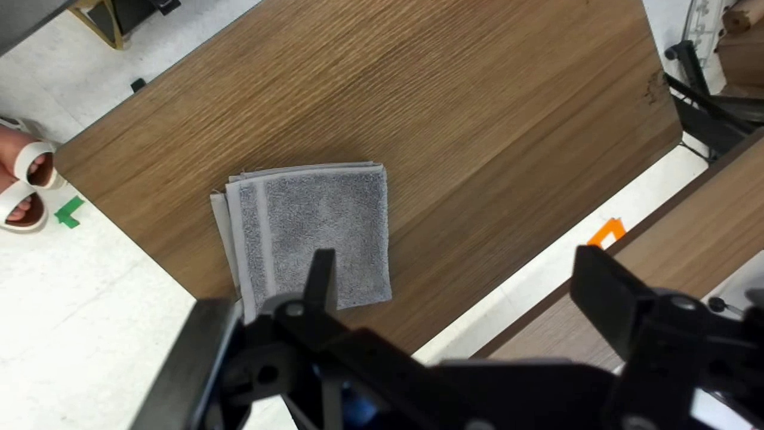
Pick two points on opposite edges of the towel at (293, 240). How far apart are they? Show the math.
Actual size ≈ 16.2 cm
Opposite edges: (234, 249), (388, 228)
Apparent size = sqrt((388 - 234)^2 + (249 - 228)^2) = 155 px
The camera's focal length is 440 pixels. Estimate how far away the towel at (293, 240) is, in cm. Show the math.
Depth = focal length * actual size / apparent size = 440 * 16.2 / 155 = 46.0 cm
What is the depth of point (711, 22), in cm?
134.9
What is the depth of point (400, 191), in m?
0.497
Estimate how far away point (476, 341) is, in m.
1.464
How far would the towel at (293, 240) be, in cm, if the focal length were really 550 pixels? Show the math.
Depth = focal length * actual size / apparent size = 550 * 16.2 / 155 = 57.5 cm
